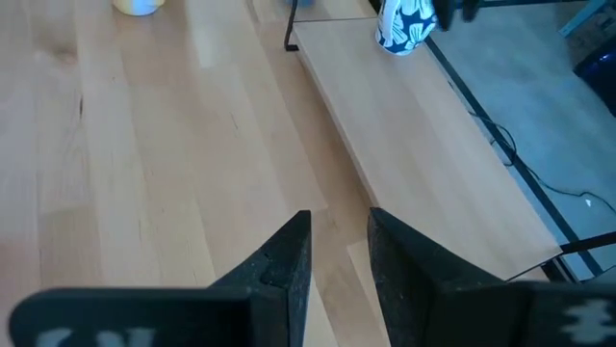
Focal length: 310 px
The camera depth at the spot at (227, 169) is 0.363m.
In this image, the depth of the spot at (549, 136) is roughly 1.775m.
From the camera's viewpoint, the closer of the spot at (465, 16) and the spot at (322, 130) is the spot at (465, 16).
Of the spot at (27, 85) and the spot at (575, 264), the more remote from the camera is the spot at (575, 264).
The spot at (322, 130) lies at a distance from the spot at (575, 264) of about 1.636m.
The vector from the spot at (27, 85) to the spot at (465, 16) has a length of 0.470m.
From the look of it, the spot at (355, 46) is 0.445m from the camera.
